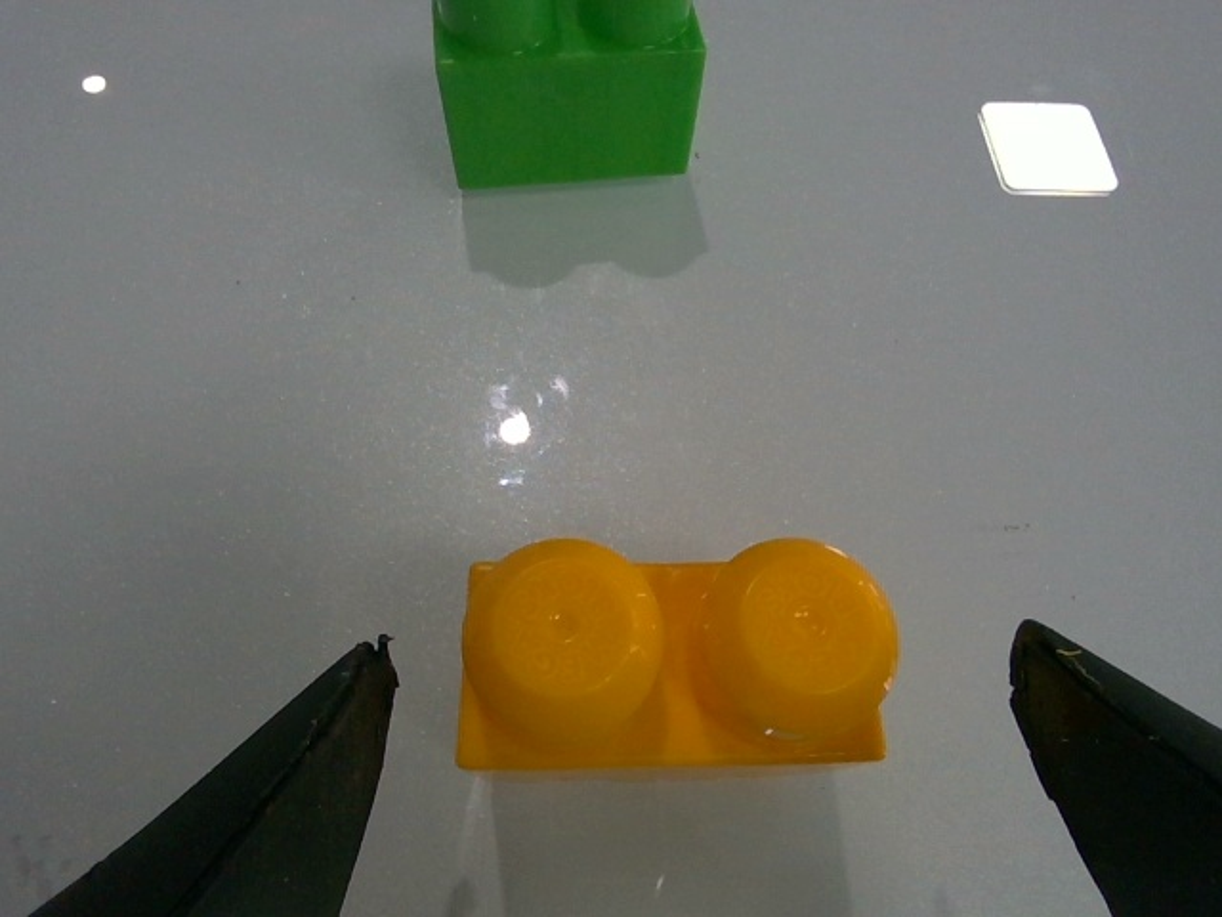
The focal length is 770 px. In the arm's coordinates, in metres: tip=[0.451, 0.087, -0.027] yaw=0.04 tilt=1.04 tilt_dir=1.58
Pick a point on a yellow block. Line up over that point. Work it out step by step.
Yellow block: pixel (678, 660)
Where the gripper would land: (678, 630)
Offset right in the image ≈ 0.001 m
Offset up in the image ≈ -0.002 m
Image right, in the arm's axes = (cos(yaw), sin(yaw)) = (cos(0.04), sin(0.04)) = (0.999, 0.040)
Image up, in the arm's axes = (-sin(yaw), cos(yaw)) = (-0.040, 0.999)
Move = offset right × image right + offset up × image up = 0.001 × (0.999, 0.040) + (-0.002) × (-0.040, 0.999) = (0.001, -0.002) m
Target = tip + move = (0.451, 0.087) + (0.001, -0.002) = (0.452, 0.085) m
Distance to move = √(0.001² + (-0.002)²) = 0.002 m
Lined up before moving (within 0.02 m)? 0.002 < 0.02, so yes
